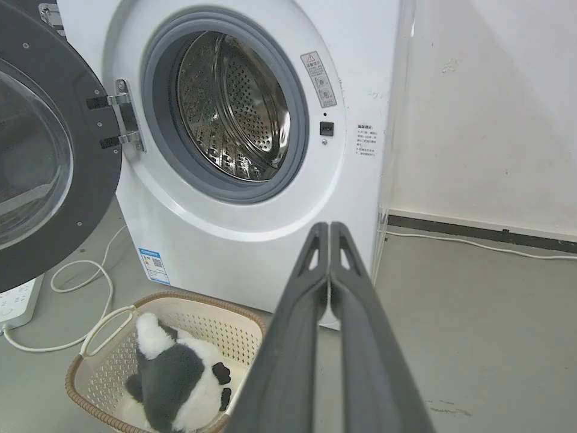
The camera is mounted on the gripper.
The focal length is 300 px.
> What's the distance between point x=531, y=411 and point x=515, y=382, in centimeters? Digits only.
5.7
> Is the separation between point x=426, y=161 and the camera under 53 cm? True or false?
False.
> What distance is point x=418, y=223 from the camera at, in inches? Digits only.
39.9
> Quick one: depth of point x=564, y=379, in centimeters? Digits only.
53.1
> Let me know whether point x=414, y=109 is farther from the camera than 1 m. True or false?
False.
